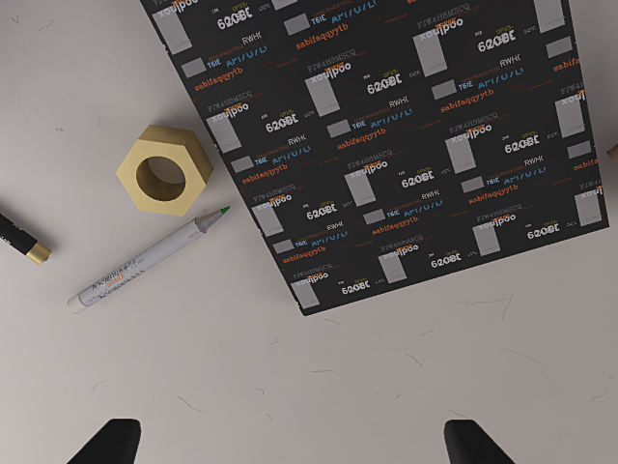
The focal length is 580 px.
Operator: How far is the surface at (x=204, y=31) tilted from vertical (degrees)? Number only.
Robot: 90
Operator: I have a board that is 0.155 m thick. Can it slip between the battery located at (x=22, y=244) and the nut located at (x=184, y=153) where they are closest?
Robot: No.
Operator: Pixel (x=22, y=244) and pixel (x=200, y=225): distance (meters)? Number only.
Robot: 0.101
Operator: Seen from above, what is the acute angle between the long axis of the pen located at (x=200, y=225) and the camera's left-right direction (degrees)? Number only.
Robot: 35
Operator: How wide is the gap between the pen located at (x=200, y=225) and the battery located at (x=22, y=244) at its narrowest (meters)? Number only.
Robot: 0.026
